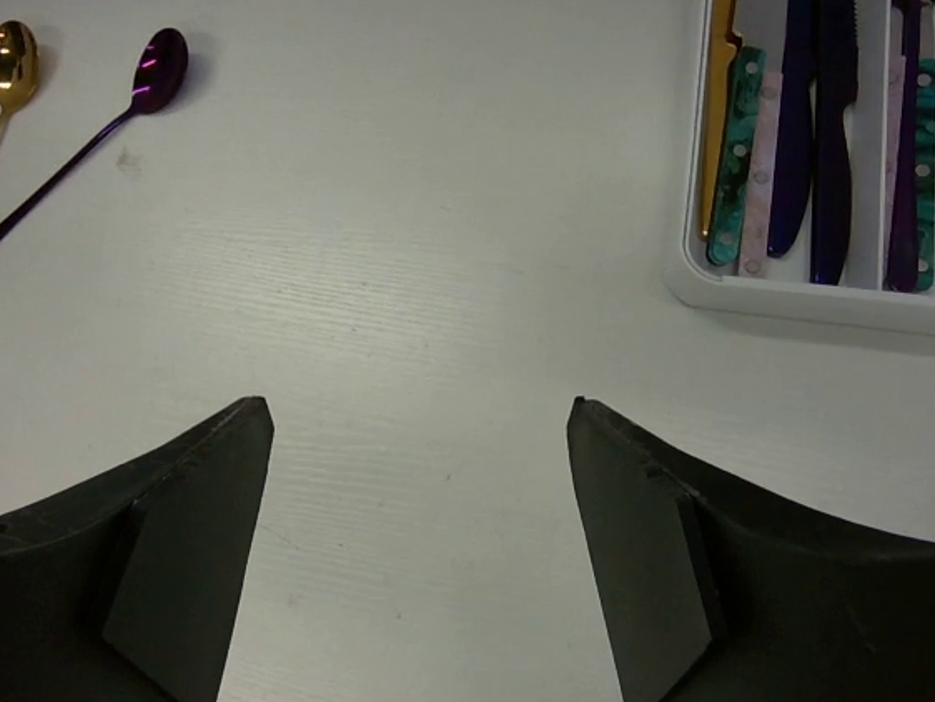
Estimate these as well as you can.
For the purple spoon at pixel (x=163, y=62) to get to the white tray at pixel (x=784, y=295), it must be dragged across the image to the right.
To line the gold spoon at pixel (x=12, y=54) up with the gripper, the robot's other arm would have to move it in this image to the right.
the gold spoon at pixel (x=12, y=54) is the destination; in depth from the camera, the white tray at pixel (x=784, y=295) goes farther
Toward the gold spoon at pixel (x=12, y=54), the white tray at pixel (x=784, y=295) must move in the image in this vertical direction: up.
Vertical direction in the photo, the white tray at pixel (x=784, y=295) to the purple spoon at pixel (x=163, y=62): up.
